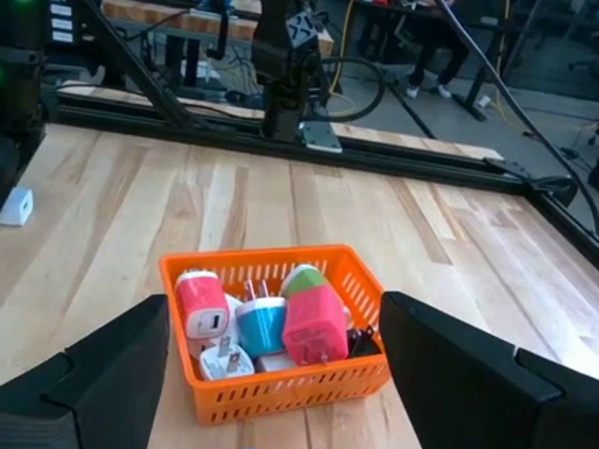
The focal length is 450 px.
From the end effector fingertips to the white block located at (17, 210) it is 14.1 inches.
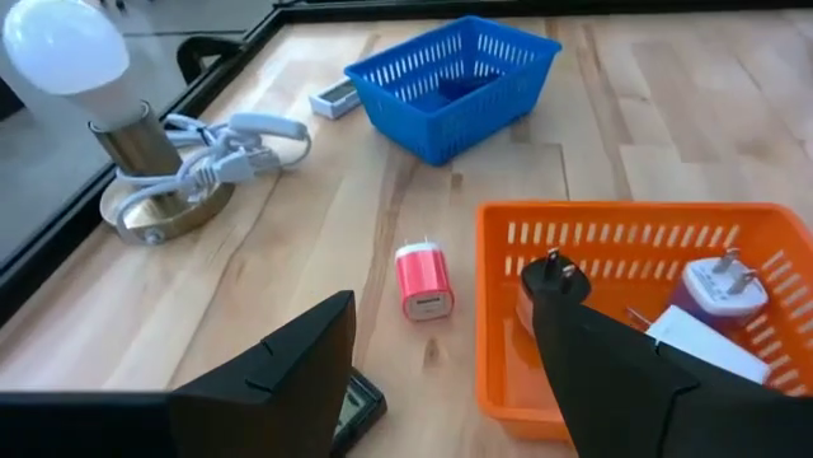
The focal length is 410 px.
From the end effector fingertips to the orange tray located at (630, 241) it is 6.0 inches.
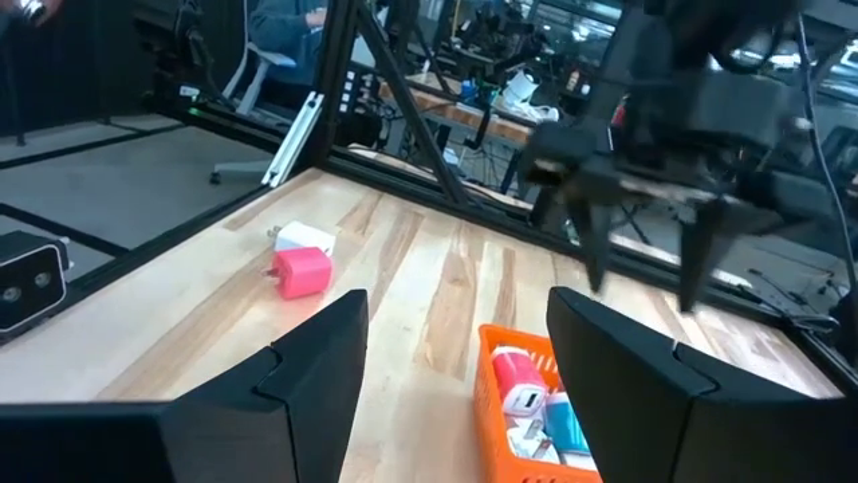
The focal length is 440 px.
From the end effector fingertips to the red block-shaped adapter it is 11.0 inches.
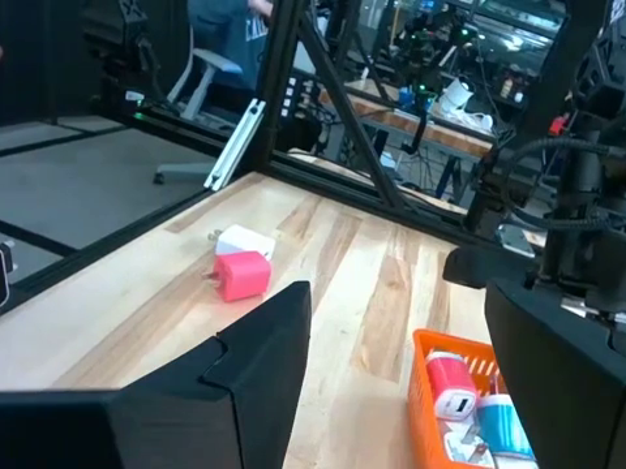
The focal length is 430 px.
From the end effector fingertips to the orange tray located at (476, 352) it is 9.4 inches.
